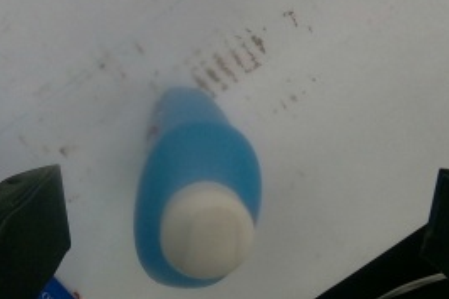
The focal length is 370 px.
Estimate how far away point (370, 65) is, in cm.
31.1
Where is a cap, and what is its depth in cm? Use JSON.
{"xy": [205, 228], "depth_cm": 11.5}
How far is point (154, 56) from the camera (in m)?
0.288
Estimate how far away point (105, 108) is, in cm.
29.3
